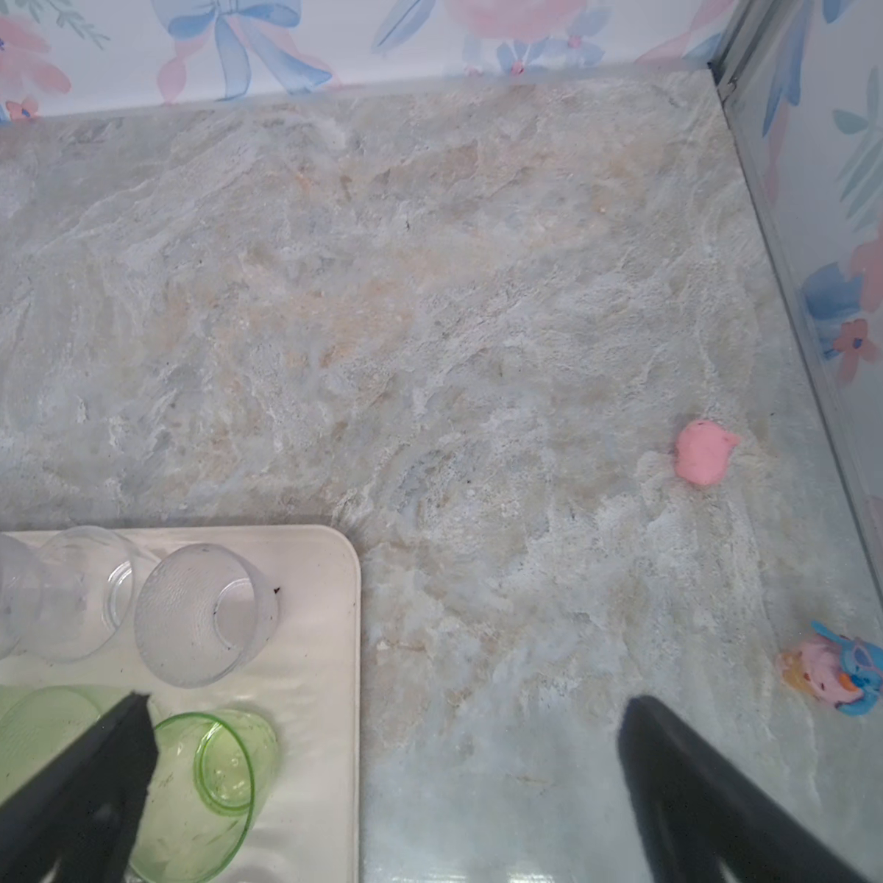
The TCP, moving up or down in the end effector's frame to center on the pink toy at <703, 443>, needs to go 2.8 in down.
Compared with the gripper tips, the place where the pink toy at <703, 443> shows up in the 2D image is higher.
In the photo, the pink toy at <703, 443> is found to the right of the gripper.
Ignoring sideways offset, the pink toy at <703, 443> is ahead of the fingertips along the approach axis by 9.8 in.
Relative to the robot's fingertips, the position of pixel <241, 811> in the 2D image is lower.
